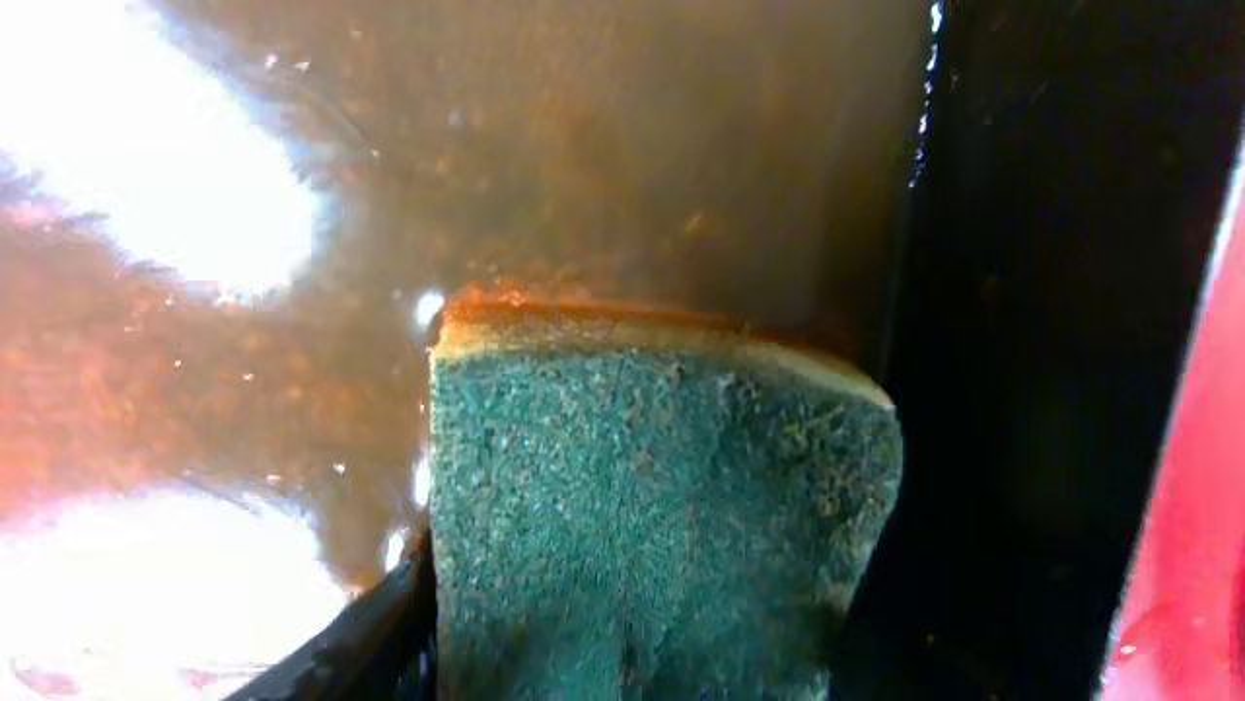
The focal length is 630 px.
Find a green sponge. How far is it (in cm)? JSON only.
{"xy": [642, 509], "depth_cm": 7.3}
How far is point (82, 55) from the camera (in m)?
0.074
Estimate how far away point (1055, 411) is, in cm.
7.0
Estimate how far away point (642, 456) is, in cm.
7.2
